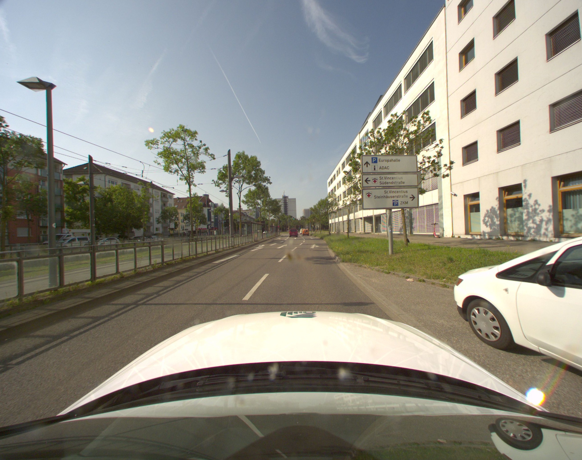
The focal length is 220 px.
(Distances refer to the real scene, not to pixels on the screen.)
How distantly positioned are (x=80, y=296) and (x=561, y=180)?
18929 millimetres

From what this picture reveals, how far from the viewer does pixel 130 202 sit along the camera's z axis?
35.7 meters

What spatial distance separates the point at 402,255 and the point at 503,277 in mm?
7316

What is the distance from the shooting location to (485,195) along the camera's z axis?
14332mm

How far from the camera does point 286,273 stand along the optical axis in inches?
307

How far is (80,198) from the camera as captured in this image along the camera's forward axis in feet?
136

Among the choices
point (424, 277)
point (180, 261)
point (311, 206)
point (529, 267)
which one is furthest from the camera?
point (311, 206)

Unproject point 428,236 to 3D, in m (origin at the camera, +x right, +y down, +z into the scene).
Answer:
(12.17, 0.70, 19.78)

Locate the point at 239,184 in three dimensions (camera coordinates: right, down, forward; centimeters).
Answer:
(-623, -489, 2430)

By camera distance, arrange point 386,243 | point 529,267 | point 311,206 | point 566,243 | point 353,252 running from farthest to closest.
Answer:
point 311,206, point 386,243, point 353,252, point 529,267, point 566,243

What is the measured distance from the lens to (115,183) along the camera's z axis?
4990 centimetres

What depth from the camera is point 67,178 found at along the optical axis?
4639cm

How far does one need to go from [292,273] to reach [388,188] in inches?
242

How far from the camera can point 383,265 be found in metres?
8.73

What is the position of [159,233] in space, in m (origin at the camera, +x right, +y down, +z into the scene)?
(-40.68, 1.26, 65.44)

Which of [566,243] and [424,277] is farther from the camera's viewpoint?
[424,277]

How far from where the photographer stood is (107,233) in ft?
142

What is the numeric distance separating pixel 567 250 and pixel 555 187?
13.6 meters

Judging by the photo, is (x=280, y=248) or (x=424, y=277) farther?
(x=280, y=248)

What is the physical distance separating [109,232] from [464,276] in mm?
57654

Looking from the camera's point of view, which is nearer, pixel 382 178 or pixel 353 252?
pixel 382 178

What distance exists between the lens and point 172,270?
7864mm

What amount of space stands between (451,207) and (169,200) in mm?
76322
